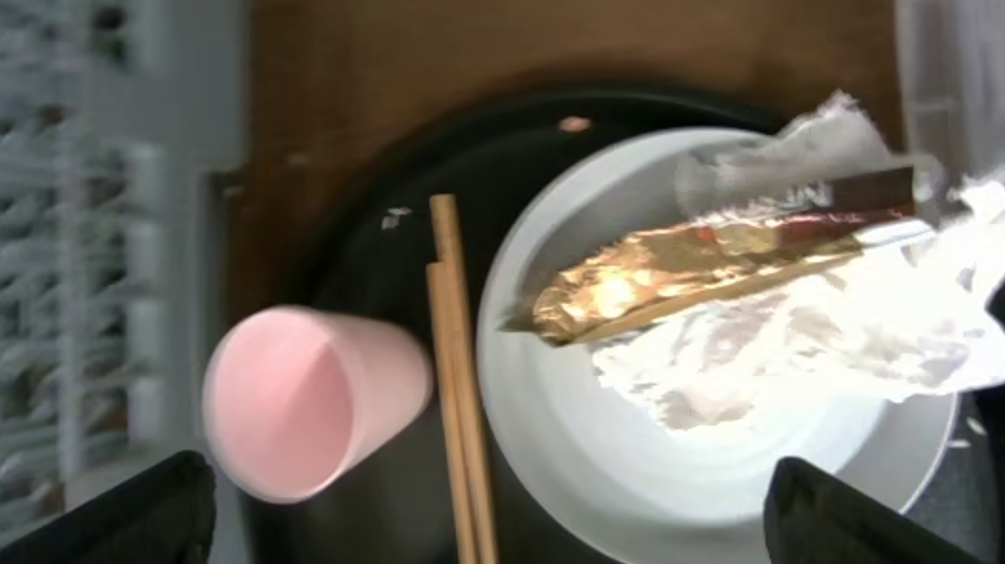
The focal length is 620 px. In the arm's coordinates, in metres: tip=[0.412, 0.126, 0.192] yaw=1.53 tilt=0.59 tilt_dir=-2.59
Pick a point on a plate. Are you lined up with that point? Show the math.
Plate: at (654, 492)
Spot straight below the gripper: (635, 364)
Offset right in the picture ≈ 0.005 m
Offset up in the picture ≈ -0.059 m
Picture right, in the arm's axes = (cos(yaw), sin(yaw)) = (cos(1.53), sin(1.53)) = (0.041, 0.999)
Picture up, in the arm's axes = (-sin(yaw), cos(yaw)) = (-0.999, 0.041)
Move = offset right · picture right + offset up · picture up = 0.005 · (0.041, 0.999) + (-0.059) · (-0.999, 0.041) = (0.059, 0.003) m
Target = tip + move = (0.412, 0.126) + (0.059, 0.003) = (0.471, 0.129) m
Distance to move = √(0.059² + 0.003²) = 0.059 m
Lined up (within 0.02 m)? 0.059 ≥ 0.02, so no
